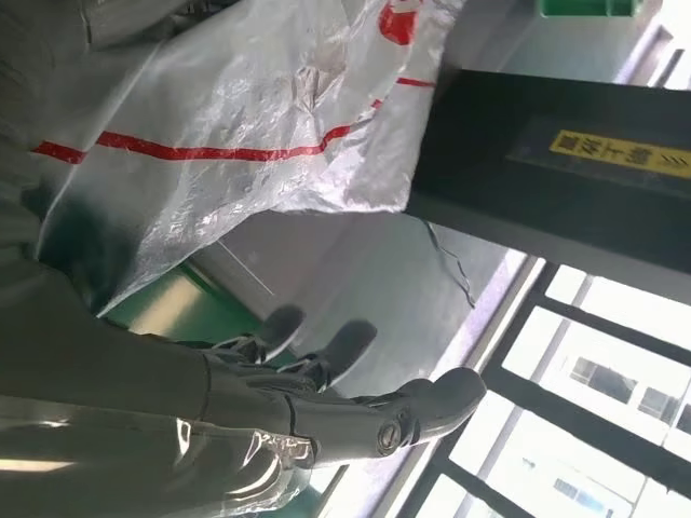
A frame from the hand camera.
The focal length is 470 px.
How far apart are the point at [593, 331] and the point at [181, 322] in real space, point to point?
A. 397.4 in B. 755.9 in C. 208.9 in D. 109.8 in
D
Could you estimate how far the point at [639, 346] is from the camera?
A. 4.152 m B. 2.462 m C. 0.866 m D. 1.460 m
B
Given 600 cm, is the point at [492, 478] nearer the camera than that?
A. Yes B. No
A
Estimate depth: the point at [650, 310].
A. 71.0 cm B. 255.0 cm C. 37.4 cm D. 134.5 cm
B
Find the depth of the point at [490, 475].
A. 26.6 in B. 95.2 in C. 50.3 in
B
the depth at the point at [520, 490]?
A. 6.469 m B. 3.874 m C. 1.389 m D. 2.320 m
D
